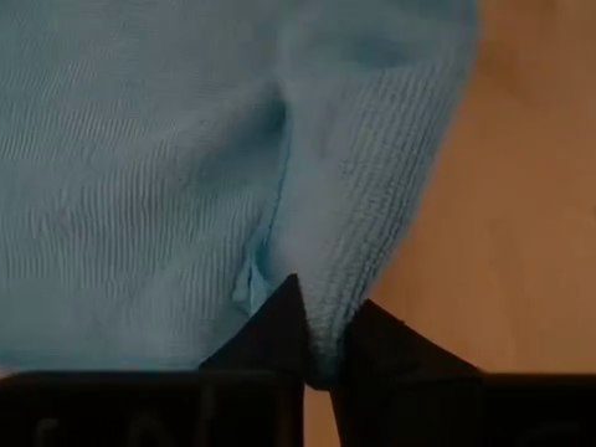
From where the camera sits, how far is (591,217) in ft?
0.486

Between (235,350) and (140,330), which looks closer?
(235,350)

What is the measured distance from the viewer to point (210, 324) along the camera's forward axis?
0.431ft

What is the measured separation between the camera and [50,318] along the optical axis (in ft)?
0.434

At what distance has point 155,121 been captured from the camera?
0.149m

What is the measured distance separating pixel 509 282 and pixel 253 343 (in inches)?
4.34

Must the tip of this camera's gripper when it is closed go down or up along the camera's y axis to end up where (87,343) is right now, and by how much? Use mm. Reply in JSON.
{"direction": "down", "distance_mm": 20}

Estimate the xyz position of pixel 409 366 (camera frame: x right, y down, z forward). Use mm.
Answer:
(17, 22, 61)

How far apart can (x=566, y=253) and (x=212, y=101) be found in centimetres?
14.0

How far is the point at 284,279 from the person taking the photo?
10.1 centimetres

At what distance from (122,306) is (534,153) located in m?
0.159

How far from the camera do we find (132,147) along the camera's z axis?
0.477 ft

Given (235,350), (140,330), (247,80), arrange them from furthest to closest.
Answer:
(247,80) → (140,330) → (235,350)

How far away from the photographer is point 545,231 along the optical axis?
0.481 ft

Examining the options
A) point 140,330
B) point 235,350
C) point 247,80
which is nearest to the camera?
point 235,350

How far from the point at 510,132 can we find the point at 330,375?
124mm

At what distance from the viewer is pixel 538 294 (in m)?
0.141

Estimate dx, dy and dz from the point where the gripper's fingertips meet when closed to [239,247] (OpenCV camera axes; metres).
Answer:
(-0.026, -0.012, 0.027)

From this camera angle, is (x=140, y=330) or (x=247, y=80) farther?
(x=247, y=80)

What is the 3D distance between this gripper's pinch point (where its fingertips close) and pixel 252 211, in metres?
0.045

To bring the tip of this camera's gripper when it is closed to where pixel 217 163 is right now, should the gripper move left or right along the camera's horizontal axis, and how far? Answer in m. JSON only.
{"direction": "left", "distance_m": 0.035}

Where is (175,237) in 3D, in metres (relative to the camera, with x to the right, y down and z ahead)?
(-0.043, 0.005, 0.140)

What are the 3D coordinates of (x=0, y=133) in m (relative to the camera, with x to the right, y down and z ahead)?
(-0.113, -0.034, 0.147)

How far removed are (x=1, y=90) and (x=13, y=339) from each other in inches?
3.78

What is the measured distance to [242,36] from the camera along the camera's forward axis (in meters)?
0.161

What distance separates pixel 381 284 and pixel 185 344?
0.069m
